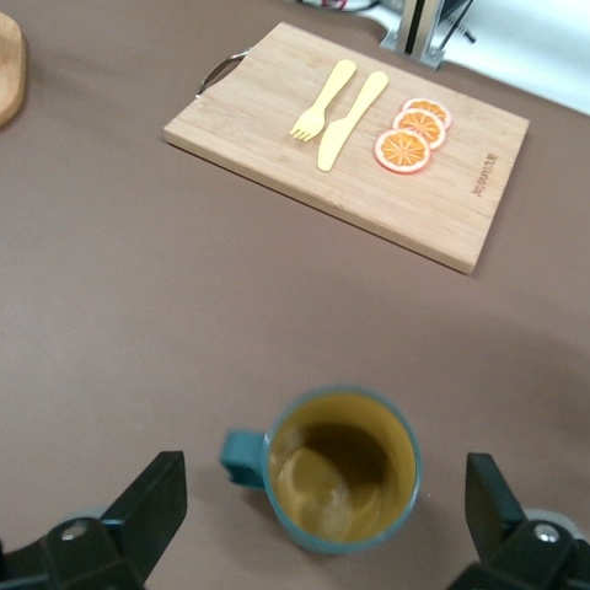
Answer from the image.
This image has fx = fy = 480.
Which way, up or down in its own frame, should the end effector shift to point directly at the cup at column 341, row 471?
Down.
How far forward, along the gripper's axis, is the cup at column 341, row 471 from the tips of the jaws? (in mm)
~147 mm.
